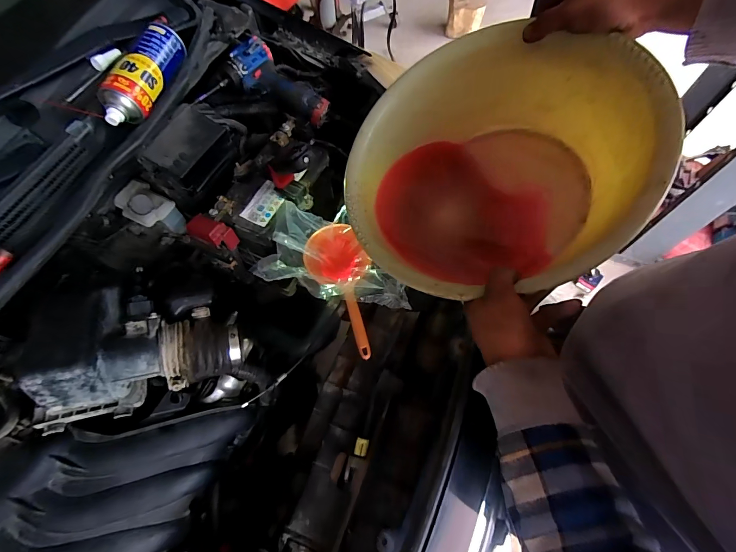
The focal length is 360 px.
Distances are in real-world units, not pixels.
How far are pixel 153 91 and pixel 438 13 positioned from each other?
2.315 m

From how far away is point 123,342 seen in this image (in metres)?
0.467

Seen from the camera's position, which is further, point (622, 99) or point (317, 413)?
point (317, 413)

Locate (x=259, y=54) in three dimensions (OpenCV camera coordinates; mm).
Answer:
(-205, -418, 670)

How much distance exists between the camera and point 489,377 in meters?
0.313

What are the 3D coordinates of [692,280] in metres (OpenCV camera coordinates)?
(0.246, 0.004, 0.269)

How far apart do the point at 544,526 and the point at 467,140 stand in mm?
515

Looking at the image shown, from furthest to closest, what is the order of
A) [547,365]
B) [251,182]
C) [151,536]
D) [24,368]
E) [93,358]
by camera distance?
[251,182], [151,536], [93,358], [24,368], [547,365]

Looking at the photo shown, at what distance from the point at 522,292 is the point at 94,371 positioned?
50.2 centimetres

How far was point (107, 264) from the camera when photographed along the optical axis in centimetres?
74.6

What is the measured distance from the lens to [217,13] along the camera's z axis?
693 millimetres

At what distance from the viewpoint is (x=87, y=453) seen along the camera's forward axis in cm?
47.4

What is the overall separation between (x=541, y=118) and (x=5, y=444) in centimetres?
85.0

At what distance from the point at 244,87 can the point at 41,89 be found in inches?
12.06

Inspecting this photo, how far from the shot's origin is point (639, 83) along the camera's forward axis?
0.387m

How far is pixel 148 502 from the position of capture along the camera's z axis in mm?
487

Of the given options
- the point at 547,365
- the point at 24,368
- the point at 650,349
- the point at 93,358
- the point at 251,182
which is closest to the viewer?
the point at 650,349

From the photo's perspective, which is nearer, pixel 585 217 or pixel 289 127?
pixel 585 217

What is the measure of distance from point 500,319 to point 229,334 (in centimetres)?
37.2

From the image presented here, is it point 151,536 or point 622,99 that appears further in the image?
point 151,536

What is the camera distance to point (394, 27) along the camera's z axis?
210.5 cm

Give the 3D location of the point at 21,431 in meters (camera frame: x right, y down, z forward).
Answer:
(-0.455, 0.204, 0.467)

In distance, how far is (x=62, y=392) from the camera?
42.3 centimetres
